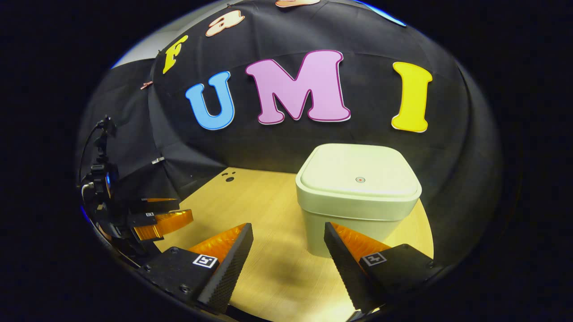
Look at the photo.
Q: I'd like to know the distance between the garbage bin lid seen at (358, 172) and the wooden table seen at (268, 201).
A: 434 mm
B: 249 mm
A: A
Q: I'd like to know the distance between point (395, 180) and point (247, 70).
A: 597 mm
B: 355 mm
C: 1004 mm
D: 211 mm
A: A
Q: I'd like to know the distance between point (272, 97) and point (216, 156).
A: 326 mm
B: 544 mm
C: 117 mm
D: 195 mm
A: B
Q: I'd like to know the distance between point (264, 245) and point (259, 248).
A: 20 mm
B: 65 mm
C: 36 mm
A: A
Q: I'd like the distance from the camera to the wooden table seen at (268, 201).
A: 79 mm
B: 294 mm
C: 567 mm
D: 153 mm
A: C
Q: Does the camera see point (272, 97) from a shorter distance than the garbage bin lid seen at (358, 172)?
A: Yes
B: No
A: B
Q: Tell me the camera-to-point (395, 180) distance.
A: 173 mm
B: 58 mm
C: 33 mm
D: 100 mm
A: A
